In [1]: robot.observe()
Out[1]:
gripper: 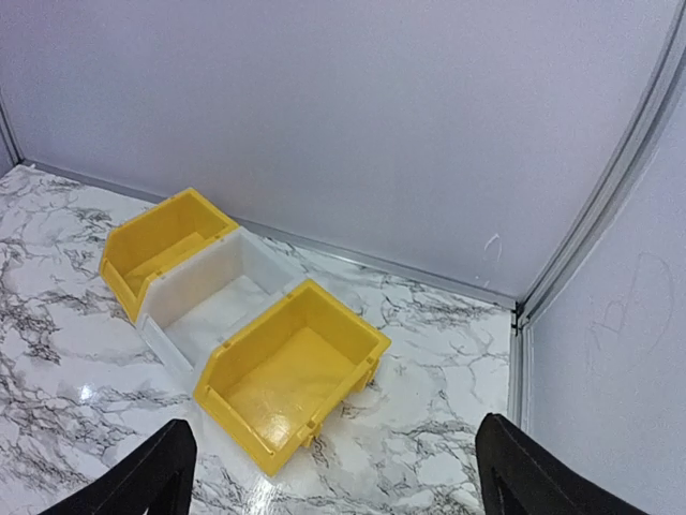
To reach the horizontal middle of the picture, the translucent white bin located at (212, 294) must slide right.
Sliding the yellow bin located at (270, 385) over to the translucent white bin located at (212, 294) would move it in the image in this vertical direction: up.
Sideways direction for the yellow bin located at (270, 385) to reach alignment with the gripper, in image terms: right.
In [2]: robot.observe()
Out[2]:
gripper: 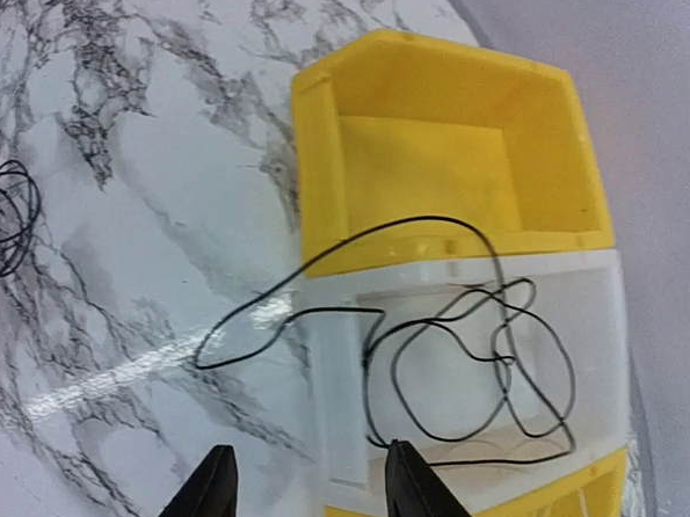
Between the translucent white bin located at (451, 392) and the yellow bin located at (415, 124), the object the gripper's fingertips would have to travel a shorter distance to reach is the translucent white bin.
